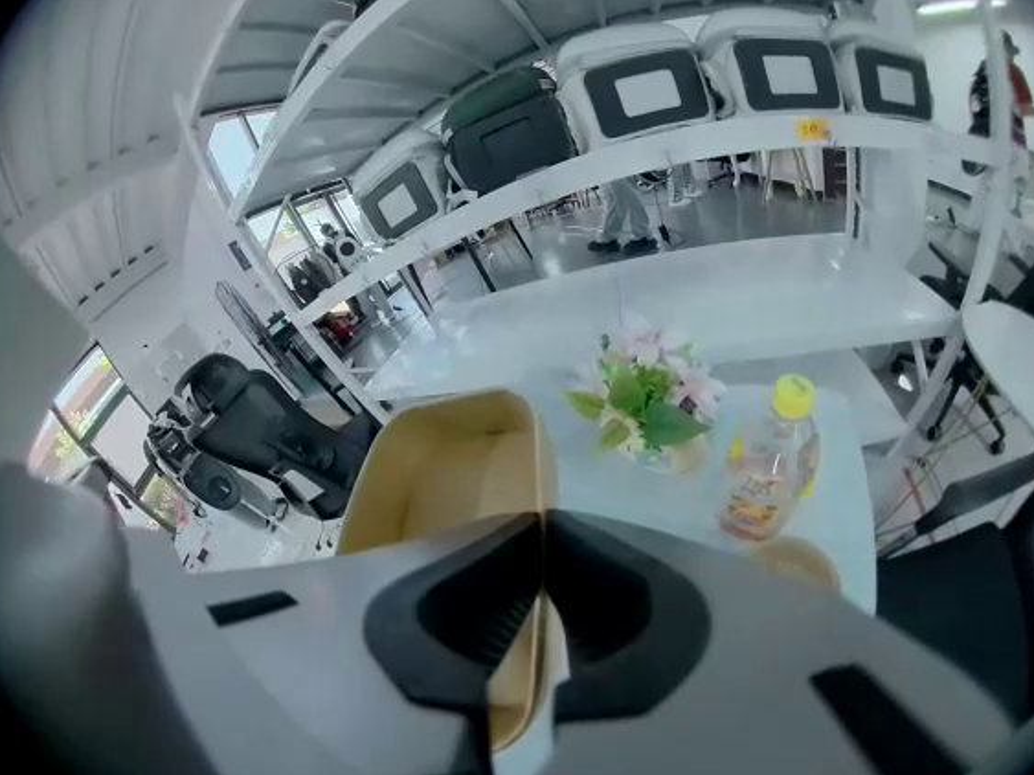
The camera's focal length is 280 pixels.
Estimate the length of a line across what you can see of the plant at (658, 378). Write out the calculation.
Real size: about 12.5 cm
Edge pixels: (598, 423), (691, 354)
Size in pixels = sqrt((691 - 598)^2 + (423 - 354)^2) = 116 px
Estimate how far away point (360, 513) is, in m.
0.135
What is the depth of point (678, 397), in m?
0.264
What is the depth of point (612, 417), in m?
0.302
